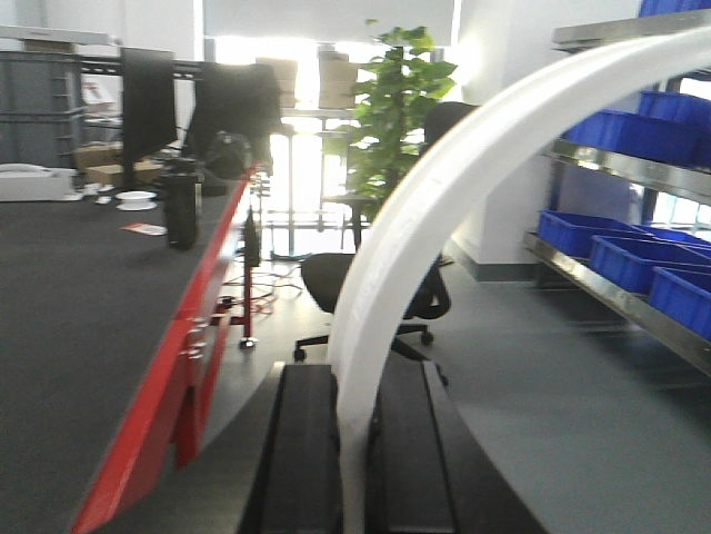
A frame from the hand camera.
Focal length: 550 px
(1) Need depth of the slim white curved PVC pipe at [444, 179] from the camera. I need it in m.
Solution: 0.09 m
(2) From this vantage point, how far off is the potted plant at [391, 100]? I need it in m.
Solution: 3.14 m
(3) How far into the scene is pixel [46, 187], counting from the camera? I need it in m.
Solution: 1.68 m
